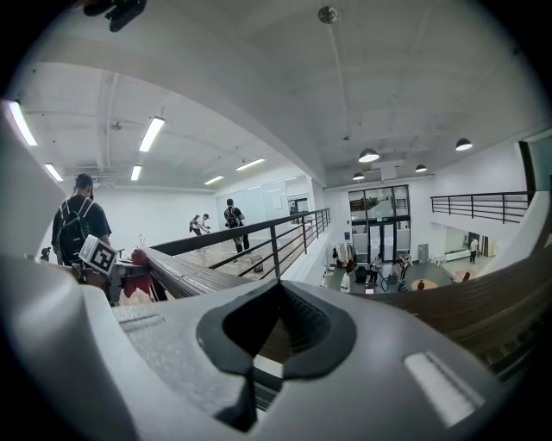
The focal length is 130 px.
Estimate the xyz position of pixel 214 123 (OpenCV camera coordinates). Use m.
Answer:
(-1.753, -2.421, 2.762)

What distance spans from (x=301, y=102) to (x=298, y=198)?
212.74 inches

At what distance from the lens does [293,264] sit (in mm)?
2178

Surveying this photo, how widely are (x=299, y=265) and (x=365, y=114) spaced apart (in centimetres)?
428.8

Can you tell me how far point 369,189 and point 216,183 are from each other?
830.4cm

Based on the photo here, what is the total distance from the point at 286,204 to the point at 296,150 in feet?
8.778

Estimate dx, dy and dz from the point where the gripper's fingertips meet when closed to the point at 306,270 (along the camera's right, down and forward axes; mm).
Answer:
(407, 804, 1826)

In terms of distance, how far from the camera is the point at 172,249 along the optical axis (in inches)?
23.02

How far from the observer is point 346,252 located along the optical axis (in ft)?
21.313

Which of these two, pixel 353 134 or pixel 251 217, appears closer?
pixel 353 134

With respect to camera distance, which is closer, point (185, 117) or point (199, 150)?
point (185, 117)

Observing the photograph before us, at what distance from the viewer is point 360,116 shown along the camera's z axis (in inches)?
111.40

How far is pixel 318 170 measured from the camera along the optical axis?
14.543 feet

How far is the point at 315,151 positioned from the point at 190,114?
150.20 inches

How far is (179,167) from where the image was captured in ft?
15.024

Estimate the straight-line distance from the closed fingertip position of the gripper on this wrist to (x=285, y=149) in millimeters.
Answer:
2261

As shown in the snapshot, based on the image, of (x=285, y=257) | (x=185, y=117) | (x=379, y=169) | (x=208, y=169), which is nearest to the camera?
(x=285, y=257)

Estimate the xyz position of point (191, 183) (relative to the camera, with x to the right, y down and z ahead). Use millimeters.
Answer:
(-4273, -1569, 5405)

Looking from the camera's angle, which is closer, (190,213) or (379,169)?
(379,169)

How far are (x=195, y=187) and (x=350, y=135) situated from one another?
694.1 centimetres

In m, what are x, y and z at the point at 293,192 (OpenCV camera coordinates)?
(0.697, -1.297, 7.120)

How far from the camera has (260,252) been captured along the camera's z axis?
3491mm

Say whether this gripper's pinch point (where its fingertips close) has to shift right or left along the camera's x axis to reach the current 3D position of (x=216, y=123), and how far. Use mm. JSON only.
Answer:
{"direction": "left", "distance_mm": 1698}

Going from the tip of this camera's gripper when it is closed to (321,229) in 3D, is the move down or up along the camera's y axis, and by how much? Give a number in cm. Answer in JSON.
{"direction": "down", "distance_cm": 47.3}

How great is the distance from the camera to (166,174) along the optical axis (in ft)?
14.192

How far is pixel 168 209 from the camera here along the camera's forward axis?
4.639 meters

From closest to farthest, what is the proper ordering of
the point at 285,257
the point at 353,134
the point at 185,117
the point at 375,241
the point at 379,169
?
1. the point at 285,257
2. the point at 185,117
3. the point at 353,134
4. the point at 379,169
5. the point at 375,241
